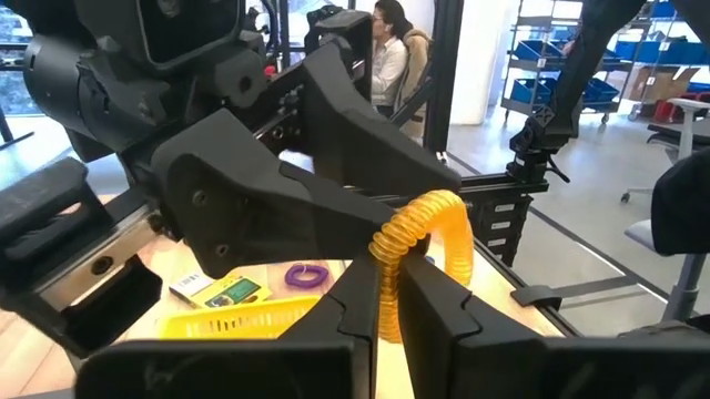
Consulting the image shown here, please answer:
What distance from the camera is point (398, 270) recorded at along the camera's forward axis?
0.095 m

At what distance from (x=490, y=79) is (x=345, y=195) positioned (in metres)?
4.381

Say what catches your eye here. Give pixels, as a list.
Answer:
- yellow coiled band (427, 226)

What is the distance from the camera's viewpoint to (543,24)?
390.7 centimetres

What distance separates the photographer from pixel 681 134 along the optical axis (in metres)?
2.222

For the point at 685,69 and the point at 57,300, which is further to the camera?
the point at 685,69

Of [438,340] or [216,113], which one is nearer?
[438,340]

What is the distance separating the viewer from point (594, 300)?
1.738m

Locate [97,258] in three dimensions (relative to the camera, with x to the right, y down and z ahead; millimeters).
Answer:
(-79, 17, 108)

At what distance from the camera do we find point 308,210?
0.363ft

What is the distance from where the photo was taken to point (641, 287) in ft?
6.014

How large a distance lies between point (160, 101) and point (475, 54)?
4159 mm

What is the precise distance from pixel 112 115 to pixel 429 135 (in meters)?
0.554

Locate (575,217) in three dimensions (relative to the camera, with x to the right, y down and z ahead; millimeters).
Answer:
(1538, 106, 2517)

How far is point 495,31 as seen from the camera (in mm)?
3712

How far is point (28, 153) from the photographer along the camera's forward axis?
3.167 meters

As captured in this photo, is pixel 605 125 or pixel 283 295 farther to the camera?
pixel 605 125

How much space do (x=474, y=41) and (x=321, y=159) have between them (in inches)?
161.58
